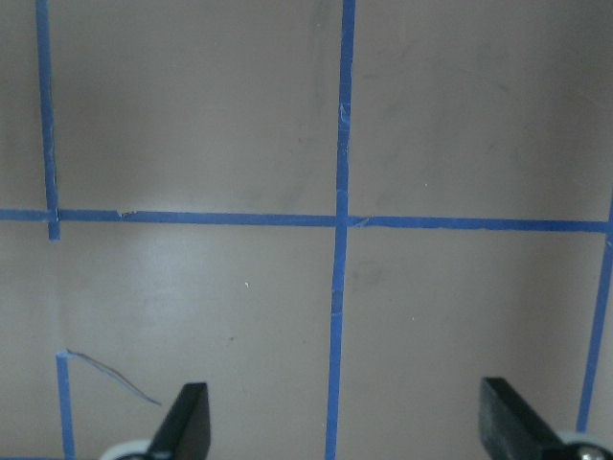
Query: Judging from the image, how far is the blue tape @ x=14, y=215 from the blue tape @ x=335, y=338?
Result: Around 298 mm.
